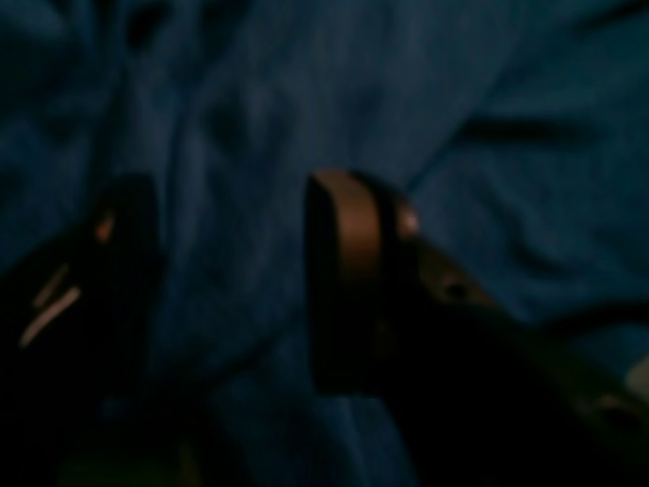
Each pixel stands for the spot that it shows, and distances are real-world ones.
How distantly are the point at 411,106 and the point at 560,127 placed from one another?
0.063 metres

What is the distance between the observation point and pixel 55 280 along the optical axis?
77 millimetres

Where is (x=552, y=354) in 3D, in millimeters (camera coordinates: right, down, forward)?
(28, 14, 69)

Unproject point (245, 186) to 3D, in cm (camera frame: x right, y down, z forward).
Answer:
(-2.4, -1.7, 14.9)

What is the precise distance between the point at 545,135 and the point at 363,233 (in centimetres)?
14.1

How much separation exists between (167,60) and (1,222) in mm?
67

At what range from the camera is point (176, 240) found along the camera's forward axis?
13.9cm

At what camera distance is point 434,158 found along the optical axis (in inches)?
7.36

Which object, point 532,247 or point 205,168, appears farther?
point 532,247

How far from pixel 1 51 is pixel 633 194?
22.2cm

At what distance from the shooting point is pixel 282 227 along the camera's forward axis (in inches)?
5.88

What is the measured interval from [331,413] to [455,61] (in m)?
0.129

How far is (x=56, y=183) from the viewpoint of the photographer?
0.138 m

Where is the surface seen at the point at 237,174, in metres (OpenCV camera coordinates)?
(-0.026, -0.020, 0.150)

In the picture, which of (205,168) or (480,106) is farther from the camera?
(480,106)

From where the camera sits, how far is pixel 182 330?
0.135m

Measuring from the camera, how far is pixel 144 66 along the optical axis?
0.146 metres

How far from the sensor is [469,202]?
192mm

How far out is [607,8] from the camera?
0.218m
